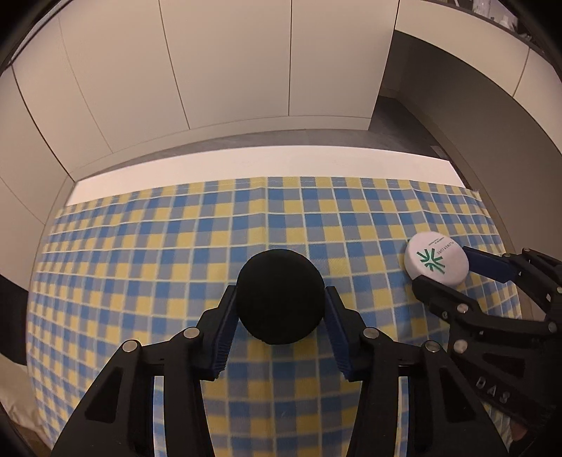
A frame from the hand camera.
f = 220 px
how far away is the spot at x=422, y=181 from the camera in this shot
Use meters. around 0.18m
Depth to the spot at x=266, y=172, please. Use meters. around 0.19m
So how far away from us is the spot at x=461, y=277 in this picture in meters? around 0.11m
